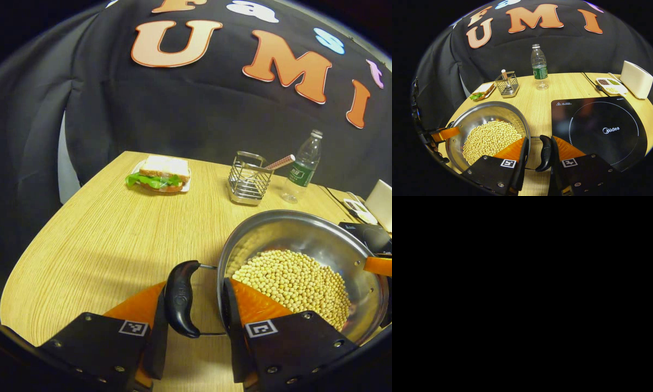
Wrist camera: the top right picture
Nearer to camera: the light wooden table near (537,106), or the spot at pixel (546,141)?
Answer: The spot at pixel (546,141).
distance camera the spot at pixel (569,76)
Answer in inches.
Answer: ~17.9 in.
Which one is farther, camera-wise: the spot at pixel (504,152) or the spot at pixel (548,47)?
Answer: The spot at pixel (548,47).
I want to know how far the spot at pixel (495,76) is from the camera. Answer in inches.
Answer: ~30.1 in.
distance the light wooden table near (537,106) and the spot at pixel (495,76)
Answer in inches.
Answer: ~23.7 in.
